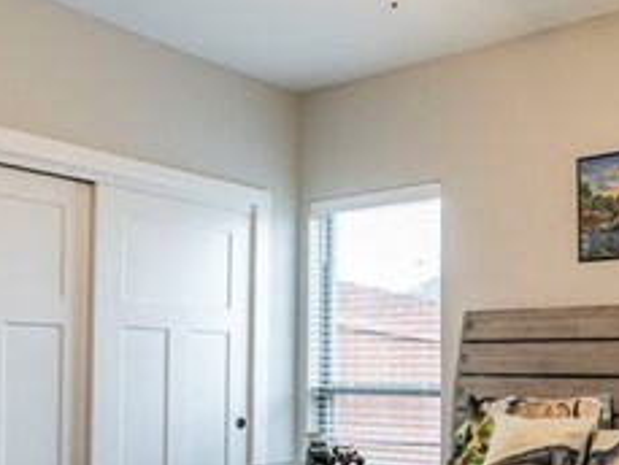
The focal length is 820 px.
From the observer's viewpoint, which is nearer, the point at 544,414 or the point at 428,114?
the point at 544,414

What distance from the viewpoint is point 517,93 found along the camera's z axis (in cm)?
392

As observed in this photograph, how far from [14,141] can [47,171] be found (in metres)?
0.20

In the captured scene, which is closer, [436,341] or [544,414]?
[544,414]

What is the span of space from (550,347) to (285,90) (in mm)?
2212

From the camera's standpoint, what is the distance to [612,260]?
3.48 meters

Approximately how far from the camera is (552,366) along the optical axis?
344 centimetres

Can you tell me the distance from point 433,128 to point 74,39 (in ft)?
5.60

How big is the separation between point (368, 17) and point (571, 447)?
2.12m

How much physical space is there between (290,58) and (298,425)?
6.51ft

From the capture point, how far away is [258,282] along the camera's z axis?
4.55 meters

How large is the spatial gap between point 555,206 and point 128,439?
228 centimetres

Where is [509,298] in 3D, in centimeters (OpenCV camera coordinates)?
(96, 32, 380)

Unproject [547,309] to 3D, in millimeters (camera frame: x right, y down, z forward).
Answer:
(1082, 349, 3595)

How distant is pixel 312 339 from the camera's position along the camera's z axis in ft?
15.4

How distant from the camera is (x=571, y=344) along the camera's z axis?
3.42 metres

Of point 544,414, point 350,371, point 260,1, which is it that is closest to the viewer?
point 544,414

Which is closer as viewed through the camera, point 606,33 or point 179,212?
point 606,33

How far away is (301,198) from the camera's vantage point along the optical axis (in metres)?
4.84

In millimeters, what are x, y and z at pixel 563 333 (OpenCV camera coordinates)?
(1118, 443, 3457)

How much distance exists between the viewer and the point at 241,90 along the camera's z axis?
463cm

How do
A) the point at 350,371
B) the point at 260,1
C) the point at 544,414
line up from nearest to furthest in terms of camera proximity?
the point at 544,414 → the point at 260,1 → the point at 350,371

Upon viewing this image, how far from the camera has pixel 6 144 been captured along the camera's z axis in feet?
12.0
